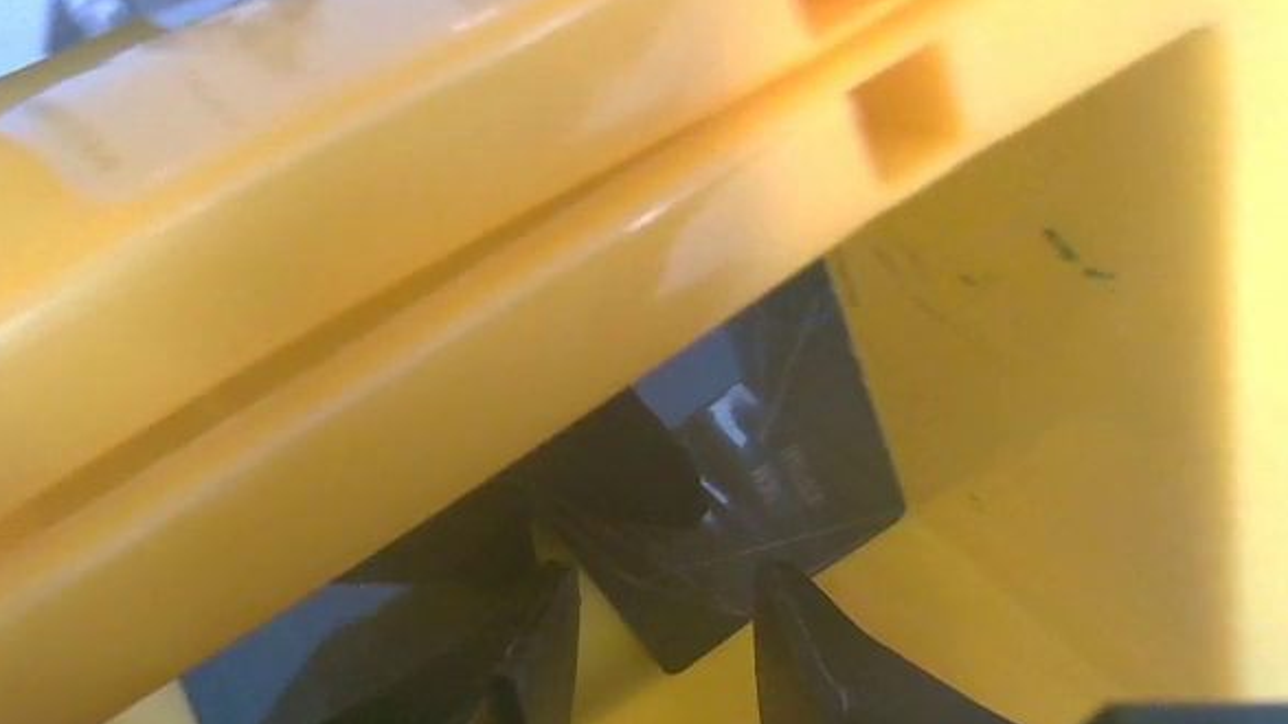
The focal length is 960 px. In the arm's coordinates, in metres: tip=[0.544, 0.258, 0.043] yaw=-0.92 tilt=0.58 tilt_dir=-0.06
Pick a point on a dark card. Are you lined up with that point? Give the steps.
Dark card: pixel (777, 437)
Going straight down, the gripper lands at: (637, 544)
Gap right in the picture ≈ 0.025 m
Gap up in the picture ≈ 0.015 m
Picture right, in the arm's axes = (cos(yaw), sin(yaw)) = (cos(-0.92), sin(-0.92)) = (0.606, -0.796)
Picture up, in the arm's axes = (-sin(yaw), cos(yaw)) = (0.796, 0.606)
Move = gap right × picture right + gap up × picture up = 0.025 × (0.606, -0.796) + 0.015 × (0.796, 0.606) = (0.027, -0.011) m
New position = tip + move = (0.544, 0.258) + (0.027, -0.011) = (0.571, 0.247) m
Distance to move = √(0.027² + (-0.011)²) = 0.029 m
Lined up (within 0.02 m)? 0.029 ≥ 0.02, so no
